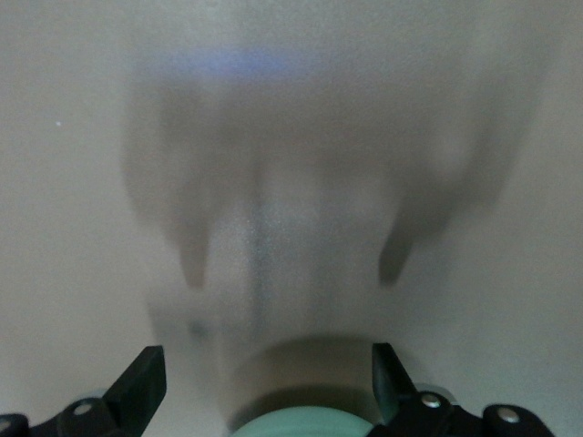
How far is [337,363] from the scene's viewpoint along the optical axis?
0.633 feet

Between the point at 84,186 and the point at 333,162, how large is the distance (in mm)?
105

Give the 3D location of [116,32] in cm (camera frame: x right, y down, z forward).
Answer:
(-6.2, -6.6, 12.2)

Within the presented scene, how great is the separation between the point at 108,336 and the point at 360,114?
16.9 centimetres

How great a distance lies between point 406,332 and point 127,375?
5.18 inches

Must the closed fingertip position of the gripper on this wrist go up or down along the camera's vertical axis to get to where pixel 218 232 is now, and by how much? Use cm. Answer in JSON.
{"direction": "up", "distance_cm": 5.4}

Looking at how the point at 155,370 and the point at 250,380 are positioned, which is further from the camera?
the point at 250,380

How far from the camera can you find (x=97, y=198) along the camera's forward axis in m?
0.15

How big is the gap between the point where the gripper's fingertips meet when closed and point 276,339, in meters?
0.02

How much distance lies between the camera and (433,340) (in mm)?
184

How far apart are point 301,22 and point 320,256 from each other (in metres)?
0.10

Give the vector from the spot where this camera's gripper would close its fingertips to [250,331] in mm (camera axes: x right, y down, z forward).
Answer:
(-11, -1, 20)

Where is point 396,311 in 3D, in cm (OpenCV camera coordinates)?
(5.2, 4.6, 17.6)

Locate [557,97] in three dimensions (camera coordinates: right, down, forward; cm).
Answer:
(9.8, -4.5, 13.0)

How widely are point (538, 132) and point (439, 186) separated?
0.135 feet

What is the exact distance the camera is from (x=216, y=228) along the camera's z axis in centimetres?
15.7

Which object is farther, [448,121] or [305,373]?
[305,373]

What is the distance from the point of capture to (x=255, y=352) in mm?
190

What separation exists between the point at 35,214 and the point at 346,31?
0.494 ft

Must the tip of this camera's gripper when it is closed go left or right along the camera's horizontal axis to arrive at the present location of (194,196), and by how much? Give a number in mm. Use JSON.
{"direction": "left", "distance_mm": 31}

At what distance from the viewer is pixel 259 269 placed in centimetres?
16.6

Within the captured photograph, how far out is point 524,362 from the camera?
19.0cm

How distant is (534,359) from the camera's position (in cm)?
18.9

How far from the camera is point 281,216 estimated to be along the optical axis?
0.15 meters

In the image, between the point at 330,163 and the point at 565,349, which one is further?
the point at 565,349
